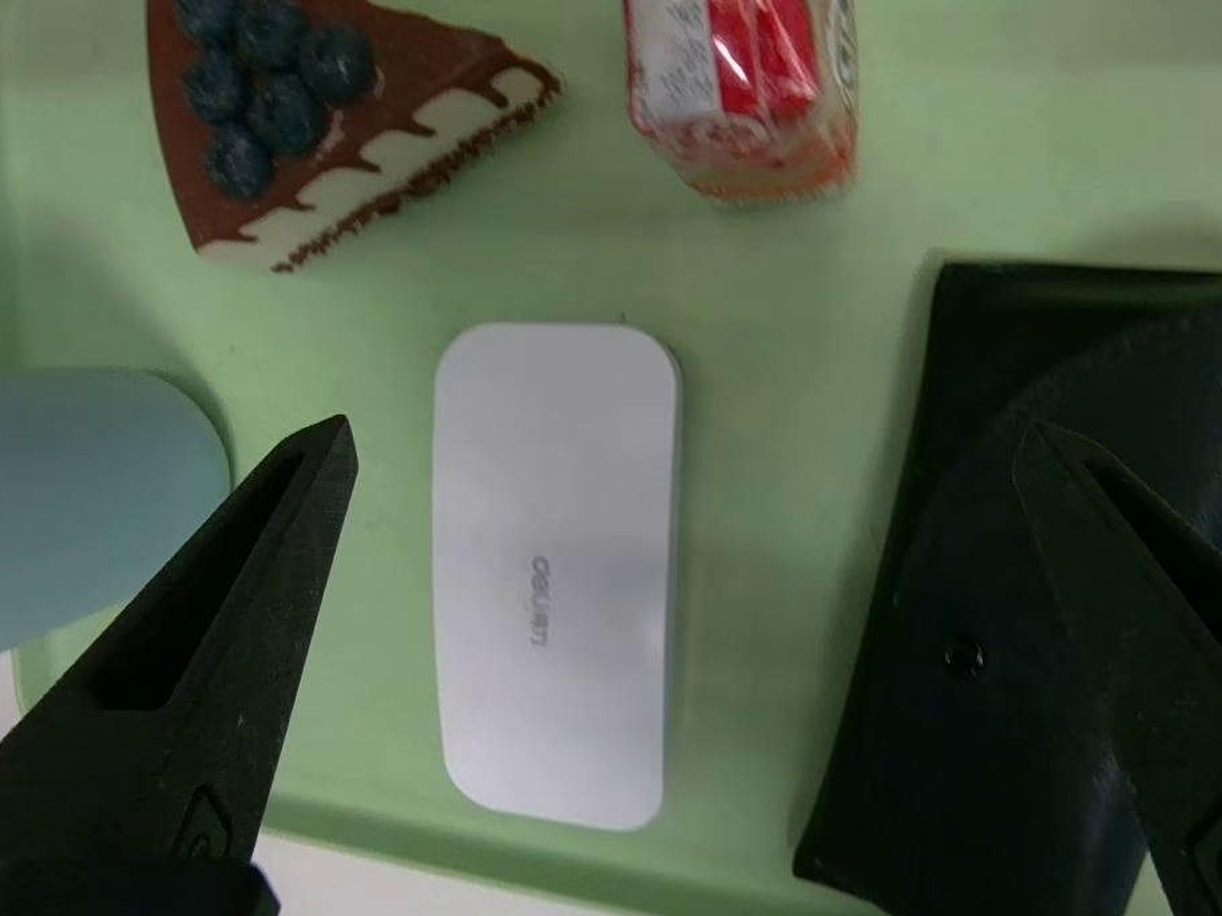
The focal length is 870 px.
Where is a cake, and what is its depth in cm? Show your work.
Location: (336, 102)
Edges: (159, 135), (499, 135)
Apparent size = 499 - 159 = 340 px
True size ≈ 7.9 cm
Distance = focal length · true size / apparent size = 870 · 7.9 / 340 = 20.2 cm
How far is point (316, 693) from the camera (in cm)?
27.3
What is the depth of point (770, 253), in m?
0.215
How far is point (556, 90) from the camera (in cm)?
20.7
